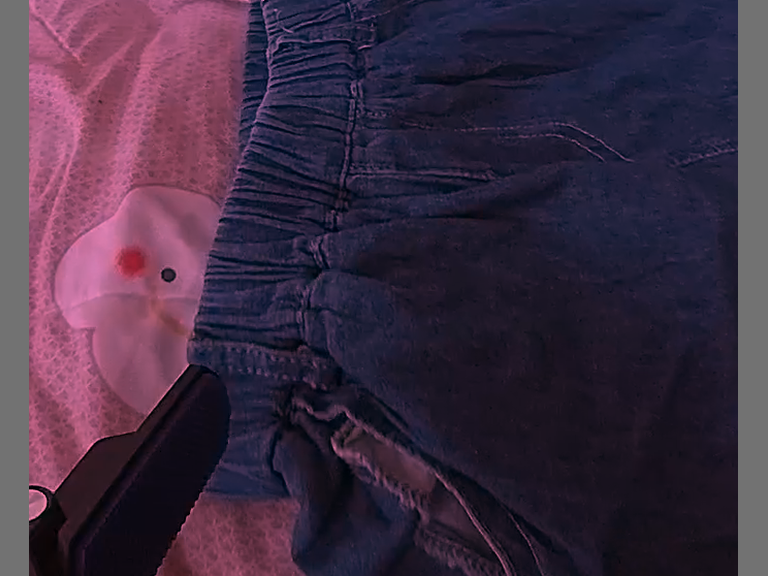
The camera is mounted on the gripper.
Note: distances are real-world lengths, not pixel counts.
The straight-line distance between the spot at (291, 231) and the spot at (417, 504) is 3.3 inches.
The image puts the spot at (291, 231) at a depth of 7.1 inches.
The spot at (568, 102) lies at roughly 8.8 inches from the camera.
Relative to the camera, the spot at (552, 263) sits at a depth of 7.2 inches.
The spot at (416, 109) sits 8.5 inches from the camera.
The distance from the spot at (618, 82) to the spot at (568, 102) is 1.0 inches.
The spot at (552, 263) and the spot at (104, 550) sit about 5.7 inches from each other.
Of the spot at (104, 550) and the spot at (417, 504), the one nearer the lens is the spot at (104, 550).
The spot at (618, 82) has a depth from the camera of 9.0 inches.
